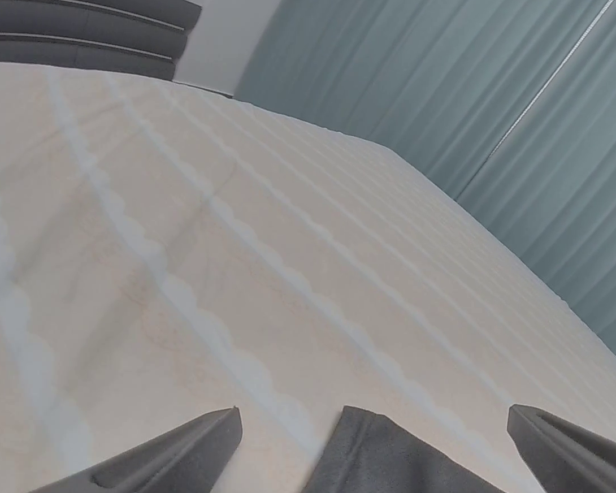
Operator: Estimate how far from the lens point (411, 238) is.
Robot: ~0.388 meters
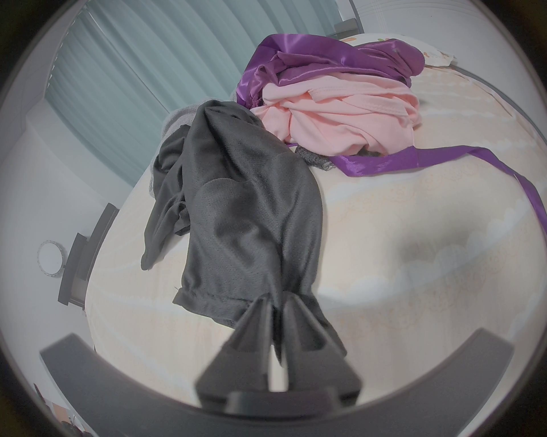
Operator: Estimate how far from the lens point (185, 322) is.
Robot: ~0.110 meters
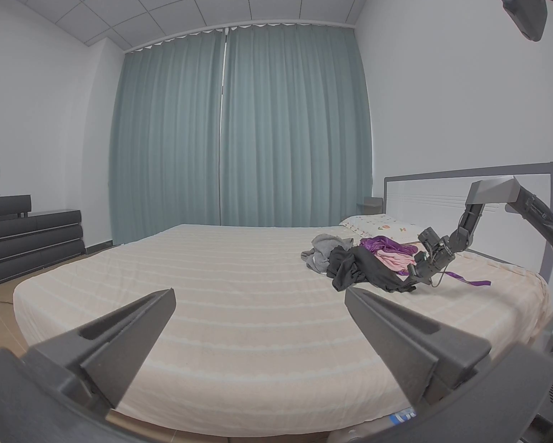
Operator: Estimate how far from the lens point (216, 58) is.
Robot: ~1.650 meters
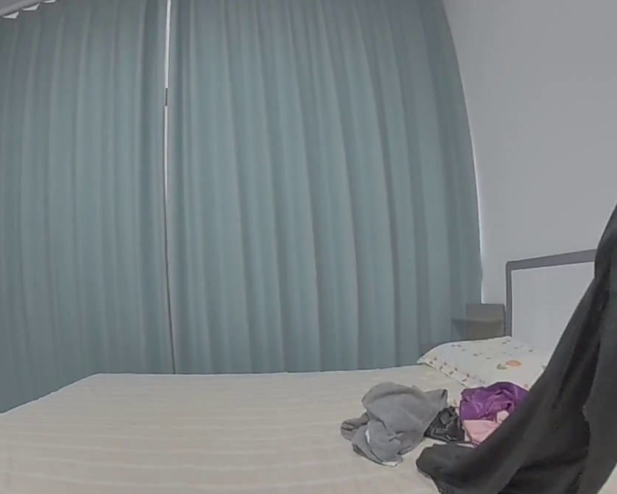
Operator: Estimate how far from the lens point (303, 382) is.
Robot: ~1.388 meters
